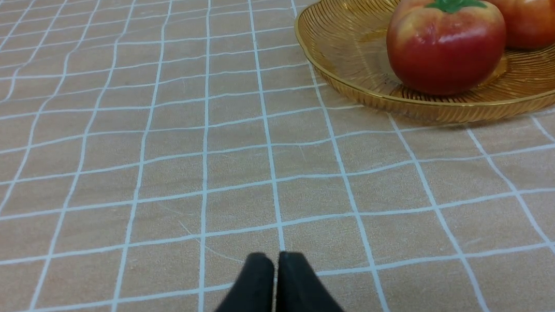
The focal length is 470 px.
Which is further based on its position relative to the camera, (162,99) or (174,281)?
(162,99)

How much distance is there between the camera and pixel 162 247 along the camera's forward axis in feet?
0.93

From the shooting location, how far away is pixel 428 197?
0.967 ft

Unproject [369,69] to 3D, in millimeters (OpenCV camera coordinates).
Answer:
(81, -76, 416)

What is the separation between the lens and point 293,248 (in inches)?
10.77

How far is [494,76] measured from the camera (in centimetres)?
39.0

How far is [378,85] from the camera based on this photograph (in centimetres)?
39.4

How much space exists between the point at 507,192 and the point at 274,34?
0.936ft

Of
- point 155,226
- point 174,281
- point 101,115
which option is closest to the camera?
point 174,281

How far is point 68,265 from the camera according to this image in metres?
0.28

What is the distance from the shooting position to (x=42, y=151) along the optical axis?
0.37 metres

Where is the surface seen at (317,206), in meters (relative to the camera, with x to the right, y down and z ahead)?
(0.026, 0.032, 0.297)

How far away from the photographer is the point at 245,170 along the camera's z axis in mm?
330

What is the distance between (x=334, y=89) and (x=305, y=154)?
0.09m

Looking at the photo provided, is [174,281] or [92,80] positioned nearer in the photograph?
[174,281]

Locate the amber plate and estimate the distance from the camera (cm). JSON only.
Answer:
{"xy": [339, 45], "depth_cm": 44.5}

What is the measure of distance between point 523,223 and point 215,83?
271mm

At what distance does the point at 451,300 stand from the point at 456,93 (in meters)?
0.19
